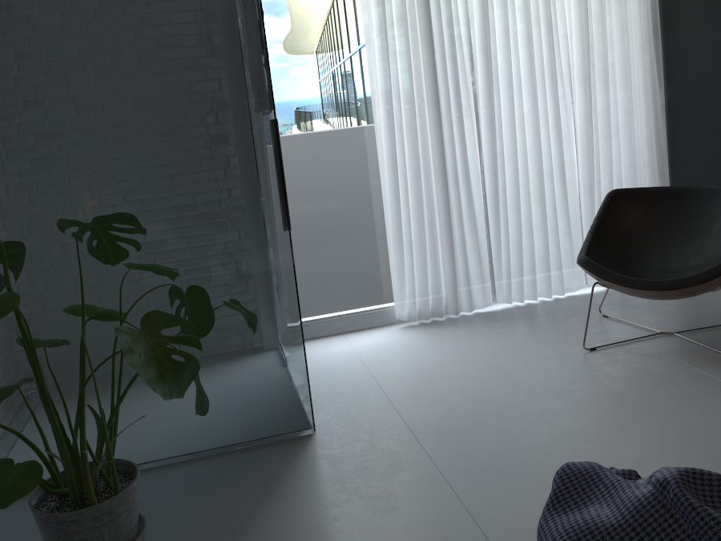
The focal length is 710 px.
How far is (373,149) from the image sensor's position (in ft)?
13.3

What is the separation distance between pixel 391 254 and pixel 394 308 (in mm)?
341

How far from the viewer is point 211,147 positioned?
8.63 ft

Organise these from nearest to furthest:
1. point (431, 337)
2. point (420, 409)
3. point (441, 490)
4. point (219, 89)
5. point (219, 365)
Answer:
point (441, 490) → point (219, 89) → point (219, 365) → point (420, 409) → point (431, 337)

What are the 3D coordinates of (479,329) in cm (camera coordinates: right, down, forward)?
(65, 32, 395)

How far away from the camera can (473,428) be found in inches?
111

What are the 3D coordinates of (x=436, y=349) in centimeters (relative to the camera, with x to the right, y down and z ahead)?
(39, 41, 372)

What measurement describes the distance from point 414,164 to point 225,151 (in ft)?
5.15

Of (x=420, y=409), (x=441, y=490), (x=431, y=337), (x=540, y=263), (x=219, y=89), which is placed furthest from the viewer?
(x=540, y=263)

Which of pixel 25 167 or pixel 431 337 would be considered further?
pixel 431 337

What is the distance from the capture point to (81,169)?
2546 millimetres

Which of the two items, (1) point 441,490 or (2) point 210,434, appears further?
(2) point 210,434

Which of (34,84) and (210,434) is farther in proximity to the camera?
(210,434)

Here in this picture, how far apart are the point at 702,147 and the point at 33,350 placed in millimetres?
3667

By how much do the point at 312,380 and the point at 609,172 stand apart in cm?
220

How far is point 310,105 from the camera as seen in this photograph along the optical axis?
3917 millimetres

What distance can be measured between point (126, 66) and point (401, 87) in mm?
1810

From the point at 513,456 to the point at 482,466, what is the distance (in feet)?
0.41

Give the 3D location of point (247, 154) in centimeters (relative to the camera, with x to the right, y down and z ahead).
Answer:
(-43, -44, 267)

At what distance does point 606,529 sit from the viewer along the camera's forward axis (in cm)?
114

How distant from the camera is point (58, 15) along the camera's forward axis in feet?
7.95

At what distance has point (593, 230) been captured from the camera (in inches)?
146

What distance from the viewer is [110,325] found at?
268 centimetres
